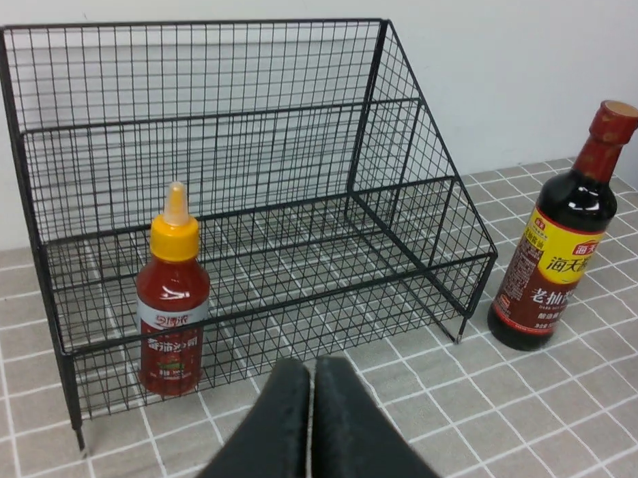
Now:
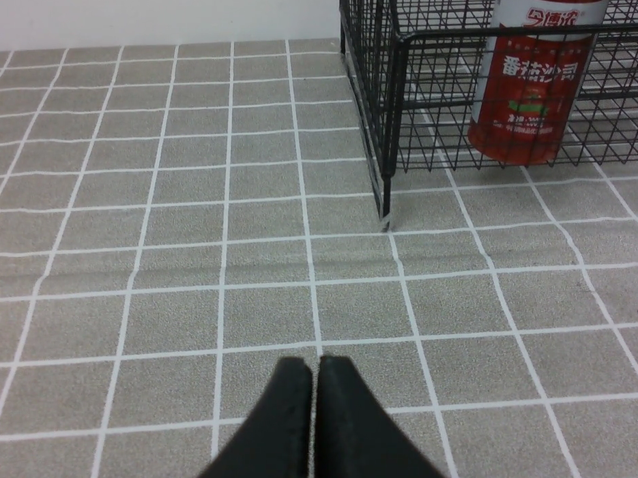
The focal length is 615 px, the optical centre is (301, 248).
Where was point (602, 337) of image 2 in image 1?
out of view
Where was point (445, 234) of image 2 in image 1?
[131, 449]
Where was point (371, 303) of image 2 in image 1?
out of view
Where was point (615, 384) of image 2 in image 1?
out of view
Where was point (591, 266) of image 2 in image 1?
hidden
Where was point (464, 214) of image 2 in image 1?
[146, 425]
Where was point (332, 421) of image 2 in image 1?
on the gripper
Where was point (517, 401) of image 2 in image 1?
out of view
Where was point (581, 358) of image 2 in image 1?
out of view
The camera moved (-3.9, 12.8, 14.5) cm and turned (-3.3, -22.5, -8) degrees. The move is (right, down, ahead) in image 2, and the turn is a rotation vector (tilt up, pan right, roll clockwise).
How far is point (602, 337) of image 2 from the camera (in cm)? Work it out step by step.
Same point in image 1: out of view, so can't triangulate
Depth ~ 30.0 cm
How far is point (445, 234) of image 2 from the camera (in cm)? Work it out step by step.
Same point in image 1: (131, 449)
Lens distortion: small
Without the rotation = (131, 449) rotated by (3.3, 22.5, 8) degrees = (355, 396)
Disparity in y = 396 - 234 = 162 px
Pixels from centre = 396 - 248 = 148 px
Depth = (focal length * move down - pixels from centre * move ahead) / disparity = (615 * 12.8 - 148 * 14.5) / 162 = (7872 - 2146) / 162 = 5726 / 162 = 35.3 cm
